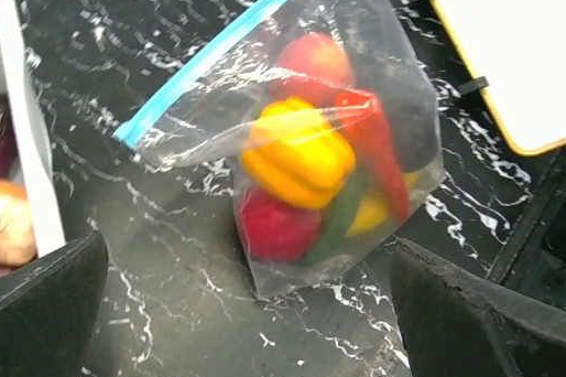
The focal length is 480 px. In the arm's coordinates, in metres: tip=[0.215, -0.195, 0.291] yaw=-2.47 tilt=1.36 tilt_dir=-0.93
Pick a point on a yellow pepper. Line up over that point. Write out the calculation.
Yellow pepper: at (296, 159)
Spot straight below the gripper: (194, 364)
Error right in the image ≈ 0.061 m
Error up in the image ≈ 0.129 m
Image right, in the arm's axes = (cos(yaw), sin(yaw)) = (cos(-2.47), sin(-2.47)) = (-0.783, -0.622)
Image up, in the arm's axes = (-sin(yaw), cos(yaw)) = (0.622, -0.783)
Move = error right * image right + error up * image up = 0.061 * (-0.783, -0.622) + 0.129 * (0.622, -0.783) = (0.032, -0.139) m
New position = tip + move = (0.215, -0.195) + (0.032, -0.139) = (0.247, -0.334) m
Length of the move = sqrt(0.032^2 + (-0.139)^2) = 0.143 m
Lined up before the move (within 0.02 m)? 0.143 >= 0.02, so no
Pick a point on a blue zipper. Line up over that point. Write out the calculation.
Blue zipper: at (131, 131)
Spot straight below the gripper: (194, 364)
Error right in the image ≈ -0.058 m
Error up in the image ≈ 0.129 m
Image right, in the arm's axes = (cos(yaw), sin(yaw)) = (cos(-2.47), sin(-2.47)) = (-0.783, -0.622)
Image up, in the arm's axes = (-sin(yaw), cos(yaw)) = (0.622, -0.783)
Move = error right * image right + error up * image up = -0.058 * (-0.783, -0.622) + 0.129 * (0.622, -0.783) = (0.126, -0.065) m
New position = tip + move = (0.215, -0.195) + (0.126, -0.065) = (0.341, -0.260) m
Length of the move = sqrt(0.126^2 + (-0.065)^2) = 0.142 m
Lined up before the move (within 0.02 m)? 0.142 >= 0.02, so no
